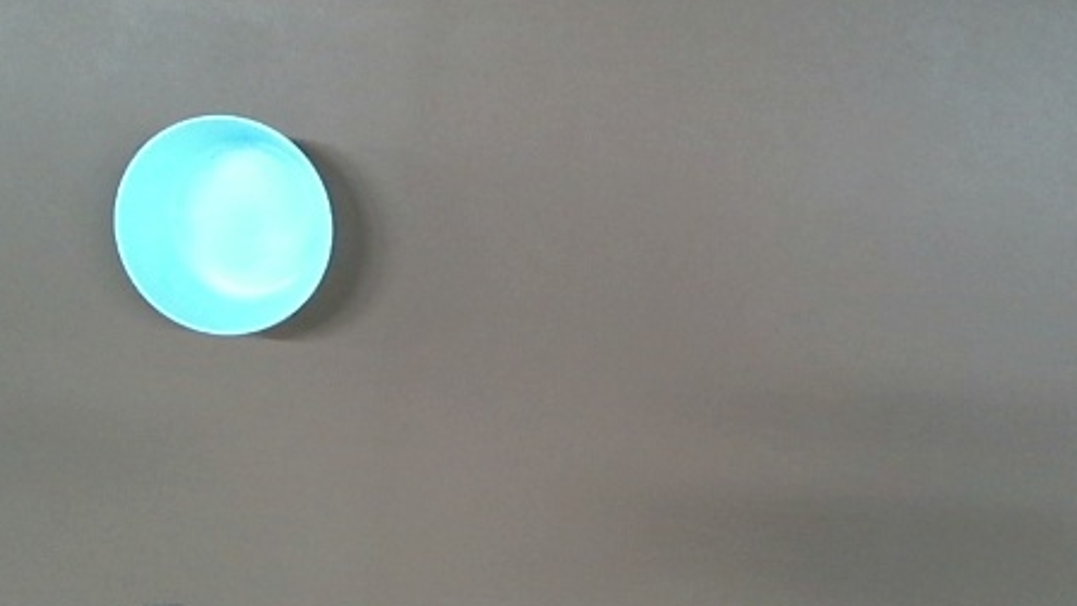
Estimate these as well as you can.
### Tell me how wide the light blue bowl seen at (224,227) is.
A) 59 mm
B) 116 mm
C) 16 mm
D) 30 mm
B

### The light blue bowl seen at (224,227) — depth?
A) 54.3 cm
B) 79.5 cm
A

